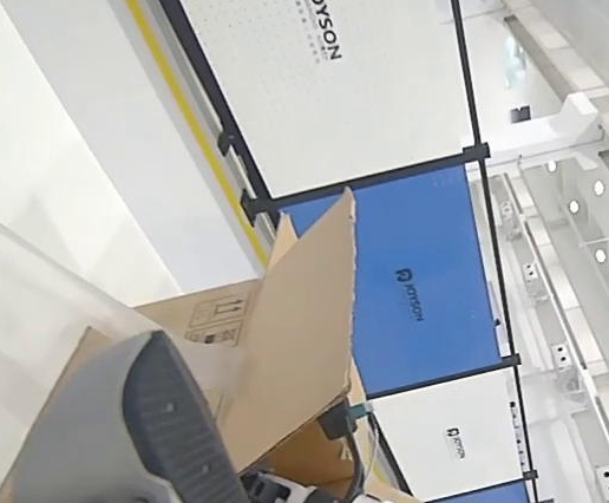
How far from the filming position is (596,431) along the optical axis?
21.123ft

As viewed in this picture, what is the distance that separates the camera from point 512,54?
27.272 feet

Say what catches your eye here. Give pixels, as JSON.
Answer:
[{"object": "box", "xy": [305, 315]}]

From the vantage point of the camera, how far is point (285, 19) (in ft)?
8.12

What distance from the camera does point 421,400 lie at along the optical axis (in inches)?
146.95

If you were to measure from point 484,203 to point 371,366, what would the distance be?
130.5cm

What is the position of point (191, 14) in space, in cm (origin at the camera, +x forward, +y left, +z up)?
(250.2, 41.3, 89.9)

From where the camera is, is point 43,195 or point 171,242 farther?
point 171,242

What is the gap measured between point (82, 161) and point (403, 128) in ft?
7.22

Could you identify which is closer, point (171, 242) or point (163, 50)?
point (171, 242)

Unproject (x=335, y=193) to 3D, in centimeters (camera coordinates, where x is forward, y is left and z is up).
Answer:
(287.7, -15.8, 28.2)

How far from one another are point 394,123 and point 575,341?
18.351 feet

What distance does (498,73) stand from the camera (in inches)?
323.26

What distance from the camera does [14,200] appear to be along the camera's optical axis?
1.728ft

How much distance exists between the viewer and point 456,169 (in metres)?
2.77

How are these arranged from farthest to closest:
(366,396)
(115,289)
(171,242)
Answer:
(366,396) → (171,242) → (115,289)

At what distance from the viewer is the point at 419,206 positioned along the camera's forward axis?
9.481 ft

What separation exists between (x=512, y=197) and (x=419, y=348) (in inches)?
209.09
